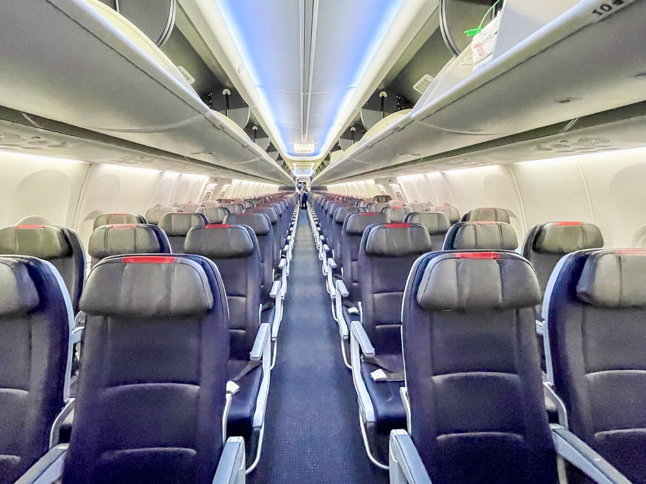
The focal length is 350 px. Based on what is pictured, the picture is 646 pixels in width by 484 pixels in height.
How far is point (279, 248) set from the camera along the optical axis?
6.77m

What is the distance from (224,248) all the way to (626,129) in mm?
3185

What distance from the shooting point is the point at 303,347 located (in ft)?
13.0

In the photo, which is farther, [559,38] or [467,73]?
[467,73]

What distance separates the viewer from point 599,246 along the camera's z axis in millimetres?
2756

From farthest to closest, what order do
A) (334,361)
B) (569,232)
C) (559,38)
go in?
(334,361)
(569,232)
(559,38)

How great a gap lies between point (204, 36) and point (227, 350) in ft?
14.3

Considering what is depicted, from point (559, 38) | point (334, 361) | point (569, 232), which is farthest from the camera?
point (334, 361)

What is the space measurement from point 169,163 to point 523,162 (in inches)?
234

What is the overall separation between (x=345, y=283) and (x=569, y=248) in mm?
2203

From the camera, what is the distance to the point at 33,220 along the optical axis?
14.9 feet

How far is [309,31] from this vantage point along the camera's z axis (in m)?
4.20

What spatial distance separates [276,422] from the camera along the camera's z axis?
8.68 feet

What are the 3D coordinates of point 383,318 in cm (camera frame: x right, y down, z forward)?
(50, 63, 285)

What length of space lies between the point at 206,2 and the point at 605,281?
4443 mm

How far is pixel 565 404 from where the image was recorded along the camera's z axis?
157 cm

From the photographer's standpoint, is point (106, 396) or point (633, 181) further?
point (633, 181)

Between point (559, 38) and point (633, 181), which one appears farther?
point (633, 181)

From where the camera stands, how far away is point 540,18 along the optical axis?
1.73 meters

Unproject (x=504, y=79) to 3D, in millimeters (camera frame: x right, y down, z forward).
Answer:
(983, -879, 1894)

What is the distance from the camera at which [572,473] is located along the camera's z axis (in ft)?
4.90

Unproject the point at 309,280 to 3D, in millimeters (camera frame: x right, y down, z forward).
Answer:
(-276, 768, 6970)

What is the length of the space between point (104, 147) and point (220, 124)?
132cm
